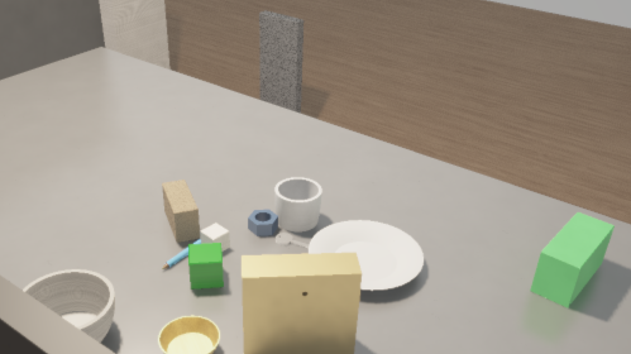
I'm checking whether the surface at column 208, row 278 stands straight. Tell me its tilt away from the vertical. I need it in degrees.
approx. 0 deg
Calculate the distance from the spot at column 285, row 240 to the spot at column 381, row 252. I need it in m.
approx. 0.136 meters
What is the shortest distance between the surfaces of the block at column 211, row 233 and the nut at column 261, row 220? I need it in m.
approx. 0.046 meters
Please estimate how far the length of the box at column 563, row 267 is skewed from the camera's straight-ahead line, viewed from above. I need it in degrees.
approx. 38 deg
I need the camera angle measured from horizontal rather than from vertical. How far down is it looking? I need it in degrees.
approx. 30 deg
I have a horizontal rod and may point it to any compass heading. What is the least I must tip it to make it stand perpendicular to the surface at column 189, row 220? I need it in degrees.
approx. 0 deg
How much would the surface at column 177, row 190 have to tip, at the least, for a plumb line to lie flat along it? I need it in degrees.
approx. 90 deg
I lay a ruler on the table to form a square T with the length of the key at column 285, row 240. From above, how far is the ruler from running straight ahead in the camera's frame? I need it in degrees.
approx. 16 deg
